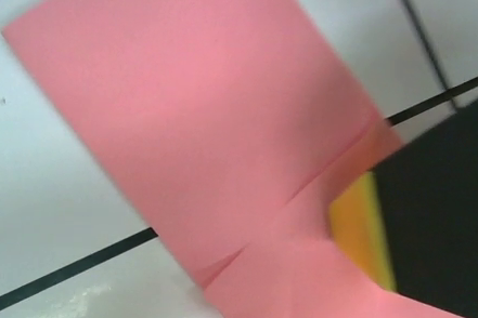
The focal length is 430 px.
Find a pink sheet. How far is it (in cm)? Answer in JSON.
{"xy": [193, 75], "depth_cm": 15.0}
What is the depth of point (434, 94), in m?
0.17
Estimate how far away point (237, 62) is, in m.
0.15
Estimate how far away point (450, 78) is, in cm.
17.8
